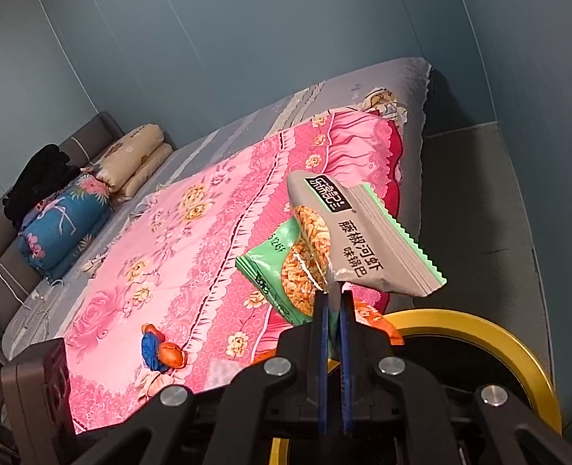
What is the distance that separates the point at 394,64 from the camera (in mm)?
1300

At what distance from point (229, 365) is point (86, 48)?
8.804 feet

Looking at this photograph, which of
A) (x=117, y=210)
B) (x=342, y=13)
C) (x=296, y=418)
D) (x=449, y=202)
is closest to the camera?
(x=296, y=418)

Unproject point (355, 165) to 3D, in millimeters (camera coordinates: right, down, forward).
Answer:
(151, -147, 711)

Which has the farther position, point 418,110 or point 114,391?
point 418,110

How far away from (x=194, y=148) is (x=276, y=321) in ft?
5.56

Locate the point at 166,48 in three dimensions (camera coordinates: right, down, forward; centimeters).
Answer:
(-80.6, -114.1, 179.1)

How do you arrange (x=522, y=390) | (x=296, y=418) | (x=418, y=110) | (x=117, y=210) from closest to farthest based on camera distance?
1. (x=296, y=418)
2. (x=522, y=390)
3. (x=418, y=110)
4. (x=117, y=210)

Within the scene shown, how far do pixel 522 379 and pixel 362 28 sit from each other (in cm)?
158.8

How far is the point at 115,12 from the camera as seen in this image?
5.538 ft

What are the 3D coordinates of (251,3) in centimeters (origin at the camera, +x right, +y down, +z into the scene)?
(-22.0, -118.0, 143.2)

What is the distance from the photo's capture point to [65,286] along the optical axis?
4.609ft

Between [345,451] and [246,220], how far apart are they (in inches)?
22.35

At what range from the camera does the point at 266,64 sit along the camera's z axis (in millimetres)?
1664

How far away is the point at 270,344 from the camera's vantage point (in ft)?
1.57

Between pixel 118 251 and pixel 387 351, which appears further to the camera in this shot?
pixel 118 251

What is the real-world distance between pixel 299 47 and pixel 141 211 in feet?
3.68

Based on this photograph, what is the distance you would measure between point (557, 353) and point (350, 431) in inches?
30.48

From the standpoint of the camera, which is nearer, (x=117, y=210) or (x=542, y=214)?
(x=542, y=214)

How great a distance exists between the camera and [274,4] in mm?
1398

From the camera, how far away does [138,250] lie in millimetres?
1096

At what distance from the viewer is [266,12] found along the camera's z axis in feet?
4.74

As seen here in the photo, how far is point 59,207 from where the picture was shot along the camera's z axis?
1517 millimetres
